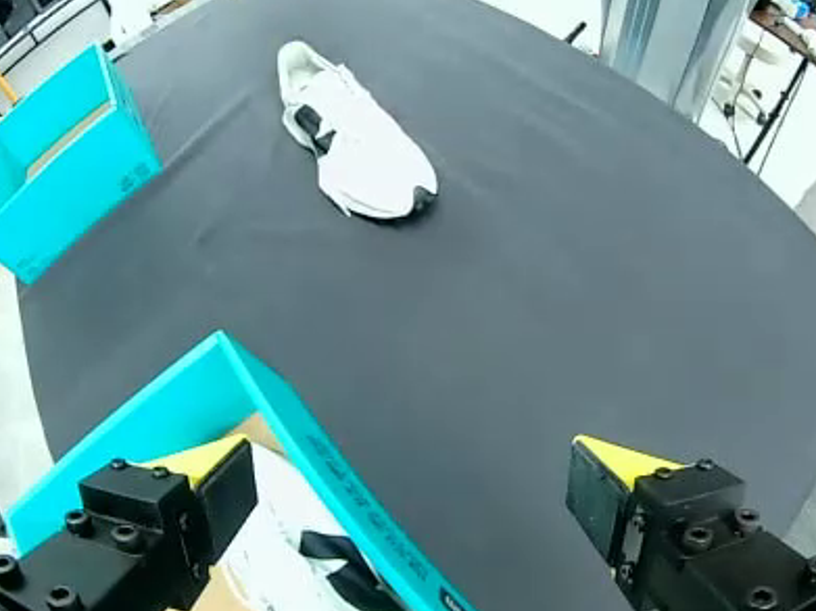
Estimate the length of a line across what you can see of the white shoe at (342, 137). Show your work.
True size ≈ 9.4 cm
Opposite edges: (317, 161), (377, 106)
Apparent size = √((377 − 317)² + (161 − 106)²) = 81 px
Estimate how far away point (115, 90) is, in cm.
51.0
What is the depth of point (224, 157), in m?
0.57
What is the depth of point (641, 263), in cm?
44.3
